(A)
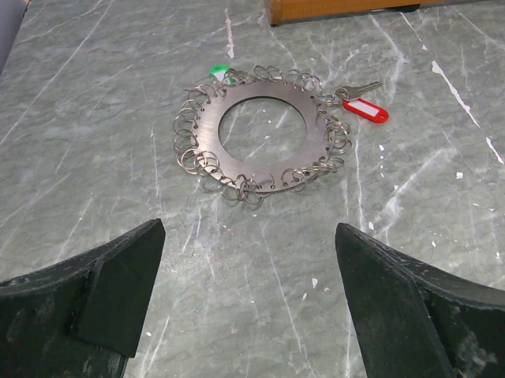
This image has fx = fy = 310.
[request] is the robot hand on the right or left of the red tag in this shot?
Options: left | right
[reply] left
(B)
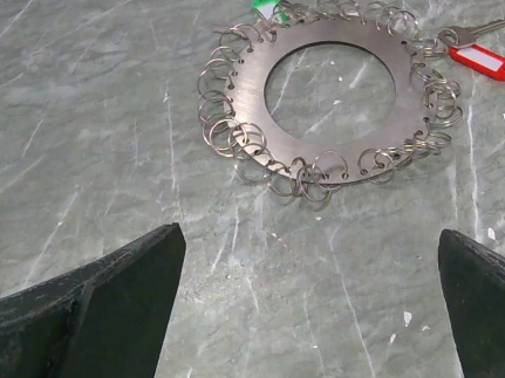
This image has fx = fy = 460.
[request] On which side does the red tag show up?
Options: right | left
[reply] right
